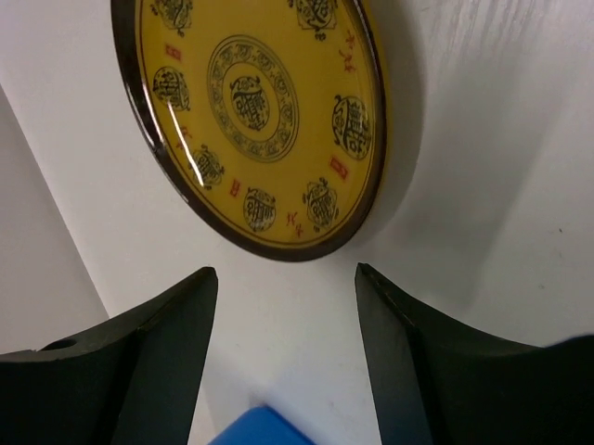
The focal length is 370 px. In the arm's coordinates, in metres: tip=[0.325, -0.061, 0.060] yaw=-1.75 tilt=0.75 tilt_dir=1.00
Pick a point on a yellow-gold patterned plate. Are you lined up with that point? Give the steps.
Yellow-gold patterned plate: pixel (256, 95)
Going straight down, the gripper lands at: (316, 249)
Error right in the image ≈ -0.041 m
Error up in the image ≈ 0.057 m
Image right, in the arm's axes = (cos(yaw), sin(yaw)) = (cos(-1.75), sin(-1.75)) = (-0.178, -0.984)
Image up, in the arm's axes = (-sin(yaw), cos(yaw)) = (0.984, -0.178)
Move = error right * image right + error up * image up = -0.041 * (-0.178, -0.984) + 0.057 * (0.984, -0.178) = (0.063, 0.030) m
Target = tip + move = (0.325, -0.061) + (0.063, 0.030) = (0.388, -0.031) m
Length of the move = sqrt(0.063^2 + 0.030^2) = 0.070 m
Lined up (within 0.02 m)? 0.070 >= 0.02, so no
